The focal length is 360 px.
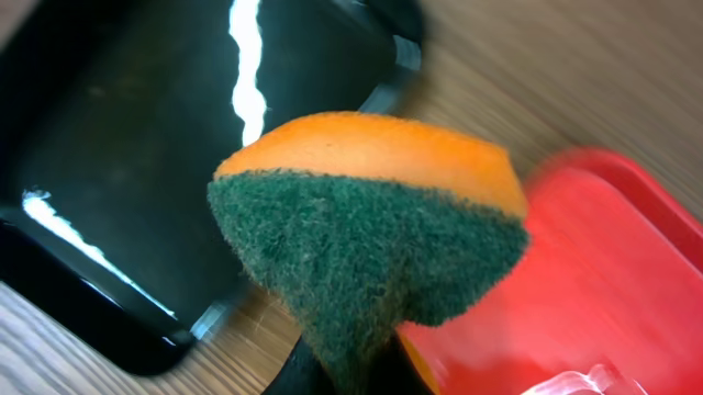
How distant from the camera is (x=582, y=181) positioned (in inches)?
9.51

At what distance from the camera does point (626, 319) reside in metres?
0.246

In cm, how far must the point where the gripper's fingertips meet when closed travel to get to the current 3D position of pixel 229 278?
16.3

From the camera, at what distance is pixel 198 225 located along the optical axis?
0.769 ft

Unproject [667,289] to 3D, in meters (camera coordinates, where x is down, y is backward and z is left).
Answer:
(0.063, -0.246, -0.219)

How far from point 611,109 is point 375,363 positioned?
268 mm

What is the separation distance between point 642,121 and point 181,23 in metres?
0.319

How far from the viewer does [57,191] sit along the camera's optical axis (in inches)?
9.09

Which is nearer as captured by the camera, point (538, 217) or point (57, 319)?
point (57, 319)

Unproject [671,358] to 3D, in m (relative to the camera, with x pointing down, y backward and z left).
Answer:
(0.112, -0.247, -0.223)

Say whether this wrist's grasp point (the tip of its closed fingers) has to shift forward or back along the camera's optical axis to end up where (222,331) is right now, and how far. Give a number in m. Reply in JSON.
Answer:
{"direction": "forward", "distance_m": 0.144}

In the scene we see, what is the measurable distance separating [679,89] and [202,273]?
0.350m

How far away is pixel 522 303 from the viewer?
0.798 feet

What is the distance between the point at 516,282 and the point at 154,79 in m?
0.277

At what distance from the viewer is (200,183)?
233mm

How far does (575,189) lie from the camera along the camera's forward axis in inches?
9.52

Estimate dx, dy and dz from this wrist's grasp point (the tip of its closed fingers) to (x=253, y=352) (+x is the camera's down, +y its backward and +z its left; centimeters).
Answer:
(7.1, -14.5, 6.6)

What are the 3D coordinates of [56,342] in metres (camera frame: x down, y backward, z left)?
(0.097, -0.236, 0.198)

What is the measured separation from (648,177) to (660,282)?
0.077 metres

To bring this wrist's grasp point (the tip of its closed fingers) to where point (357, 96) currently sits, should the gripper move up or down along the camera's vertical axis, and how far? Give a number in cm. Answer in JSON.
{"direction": "up", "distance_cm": 10.1}

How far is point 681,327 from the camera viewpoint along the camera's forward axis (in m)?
0.247

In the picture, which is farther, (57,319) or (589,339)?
(589,339)

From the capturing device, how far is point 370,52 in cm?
23.4

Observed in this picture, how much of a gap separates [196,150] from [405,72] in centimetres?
14.8
